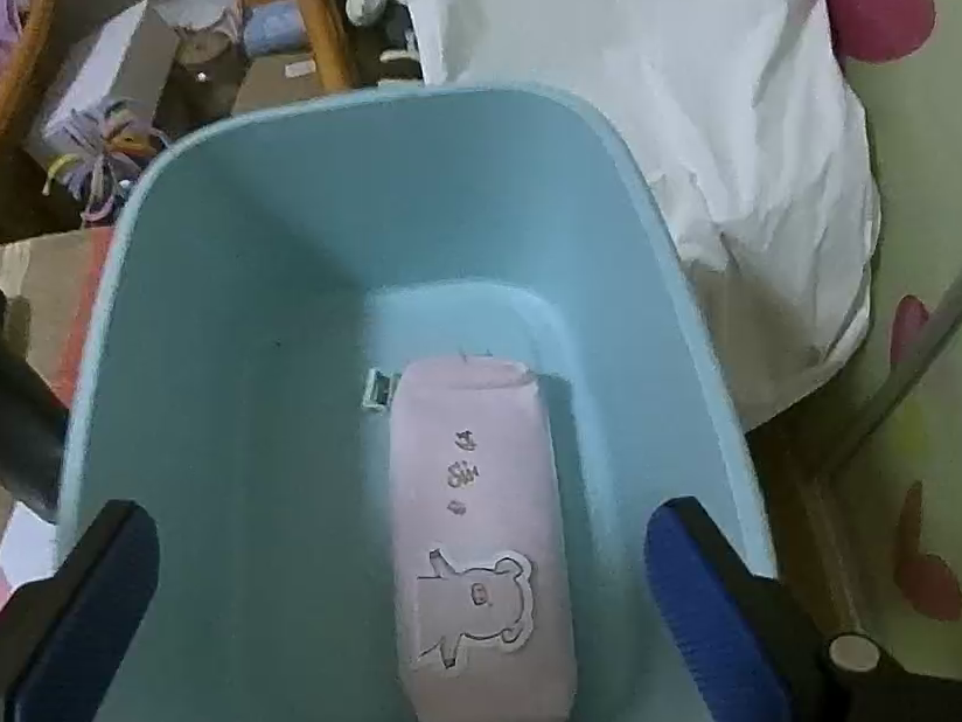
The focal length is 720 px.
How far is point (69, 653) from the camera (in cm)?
7.7
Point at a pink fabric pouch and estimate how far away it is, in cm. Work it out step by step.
Pixel: (479, 566)
Edge pixels: (393, 563), (563, 549)
Size in the image = sqrt((563 - 393)**2 + (563 - 549)**2) = 171 px
Physical size ~ 8.4 cm
Distance = focal length * physical size / size in the image = 720 * 8.4 / 171 = 35.4 cm
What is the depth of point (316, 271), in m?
0.46
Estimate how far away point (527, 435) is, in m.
0.37
